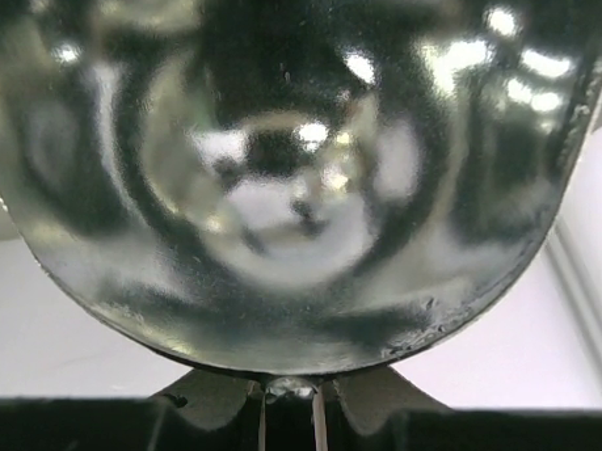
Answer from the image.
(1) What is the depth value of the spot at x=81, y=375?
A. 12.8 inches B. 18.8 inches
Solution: B
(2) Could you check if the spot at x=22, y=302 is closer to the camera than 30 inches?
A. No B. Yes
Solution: B
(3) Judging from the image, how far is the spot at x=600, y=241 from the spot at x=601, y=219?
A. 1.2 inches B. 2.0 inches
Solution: A
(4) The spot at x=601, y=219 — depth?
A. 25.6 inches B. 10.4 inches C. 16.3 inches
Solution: A
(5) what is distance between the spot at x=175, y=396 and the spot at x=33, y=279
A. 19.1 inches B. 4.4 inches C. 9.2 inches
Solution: A
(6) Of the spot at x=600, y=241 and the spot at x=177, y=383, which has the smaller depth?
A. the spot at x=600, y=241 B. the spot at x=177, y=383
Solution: B
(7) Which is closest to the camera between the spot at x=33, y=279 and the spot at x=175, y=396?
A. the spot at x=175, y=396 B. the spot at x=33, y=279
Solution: A
